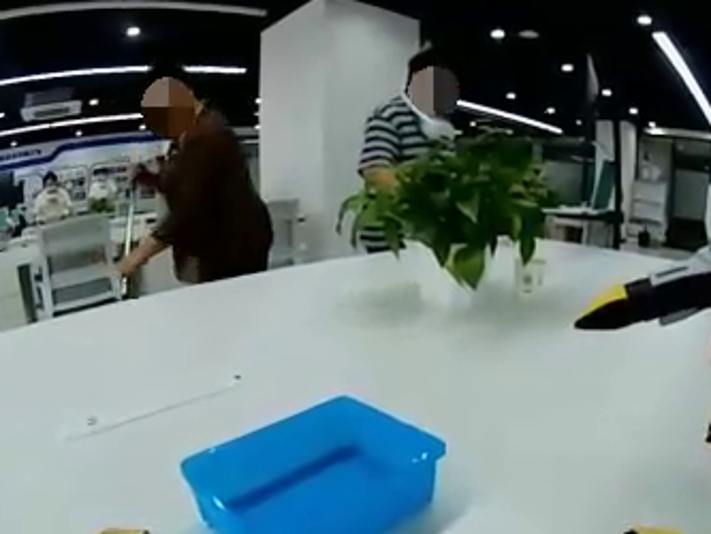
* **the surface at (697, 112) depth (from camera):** 4378 mm
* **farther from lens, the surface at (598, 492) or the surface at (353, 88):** the surface at (353, 88)
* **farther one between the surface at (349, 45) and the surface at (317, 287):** the surface at (349, 45)
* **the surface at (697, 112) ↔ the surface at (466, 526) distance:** 6364 mm
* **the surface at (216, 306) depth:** 924 mm
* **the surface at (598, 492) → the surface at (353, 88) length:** 3591 mm
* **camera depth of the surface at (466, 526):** 283 mm
